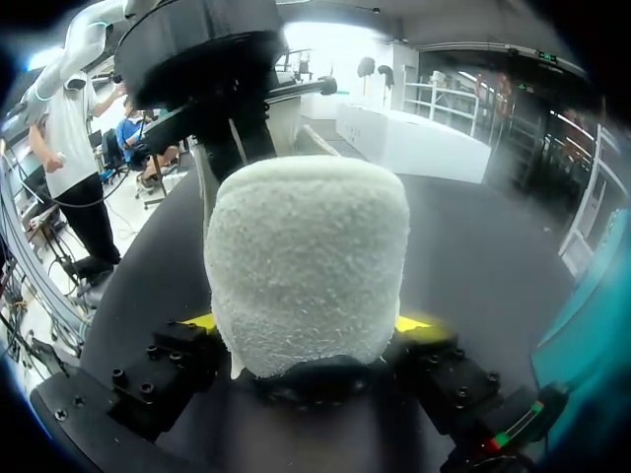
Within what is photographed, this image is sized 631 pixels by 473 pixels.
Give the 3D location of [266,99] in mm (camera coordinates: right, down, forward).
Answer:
(-26, -86, 105)

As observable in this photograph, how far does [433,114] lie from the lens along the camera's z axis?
3.078 metres

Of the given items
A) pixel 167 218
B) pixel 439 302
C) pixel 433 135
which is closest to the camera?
pixel 439 302

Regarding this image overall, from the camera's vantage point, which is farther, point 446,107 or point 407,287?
point 446,107

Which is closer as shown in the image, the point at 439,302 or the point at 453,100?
the point at 439,302

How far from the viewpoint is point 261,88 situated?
9.6cm

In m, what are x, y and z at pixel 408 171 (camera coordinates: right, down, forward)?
(0.185, -0.125, 0.341)

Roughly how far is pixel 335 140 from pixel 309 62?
51.03 inches

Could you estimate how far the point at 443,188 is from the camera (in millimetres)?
308

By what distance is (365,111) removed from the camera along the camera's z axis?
373 millimetres

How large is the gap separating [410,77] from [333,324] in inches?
216.71

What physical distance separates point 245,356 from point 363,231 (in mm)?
58

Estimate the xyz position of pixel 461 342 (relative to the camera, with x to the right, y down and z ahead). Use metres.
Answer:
(0.114, 0.077, 0.109)

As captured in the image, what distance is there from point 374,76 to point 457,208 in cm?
482.8

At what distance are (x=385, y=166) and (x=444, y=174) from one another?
0.144m

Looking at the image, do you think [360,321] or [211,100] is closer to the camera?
[360,321]

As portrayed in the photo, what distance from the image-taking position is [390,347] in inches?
3.01

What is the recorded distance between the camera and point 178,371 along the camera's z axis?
0.050m

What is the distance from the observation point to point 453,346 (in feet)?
0.196

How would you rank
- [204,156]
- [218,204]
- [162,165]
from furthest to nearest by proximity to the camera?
[162,165] > [204,156] > [218,204]

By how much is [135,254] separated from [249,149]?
18.5 centimetres

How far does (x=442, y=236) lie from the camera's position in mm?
205

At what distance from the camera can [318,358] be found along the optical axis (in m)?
0.061
